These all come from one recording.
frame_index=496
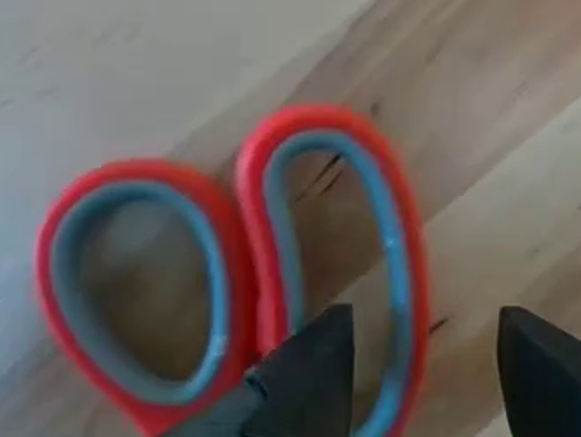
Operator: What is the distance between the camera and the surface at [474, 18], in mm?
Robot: 119 millimeters
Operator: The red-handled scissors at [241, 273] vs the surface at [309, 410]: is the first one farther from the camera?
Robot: yes
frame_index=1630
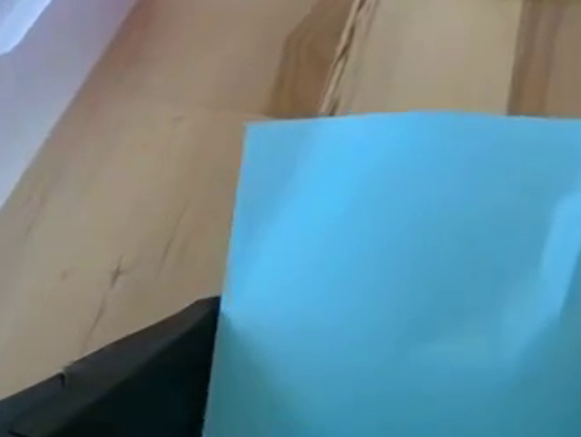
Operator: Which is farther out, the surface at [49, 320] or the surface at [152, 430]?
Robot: the surface at [49, 320]
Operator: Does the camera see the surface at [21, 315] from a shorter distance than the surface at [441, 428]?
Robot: no
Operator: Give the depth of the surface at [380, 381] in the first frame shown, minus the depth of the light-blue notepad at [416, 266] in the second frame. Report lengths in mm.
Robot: 25 millimeters
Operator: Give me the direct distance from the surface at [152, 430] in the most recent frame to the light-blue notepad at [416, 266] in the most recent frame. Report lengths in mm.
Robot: 48 millimeters
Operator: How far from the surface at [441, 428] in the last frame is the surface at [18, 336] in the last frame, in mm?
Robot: 76 millimeters
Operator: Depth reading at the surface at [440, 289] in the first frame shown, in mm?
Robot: 120 millimeters
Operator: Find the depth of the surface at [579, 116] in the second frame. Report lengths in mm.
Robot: 111 millimeters
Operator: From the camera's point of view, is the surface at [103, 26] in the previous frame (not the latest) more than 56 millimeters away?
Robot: yes
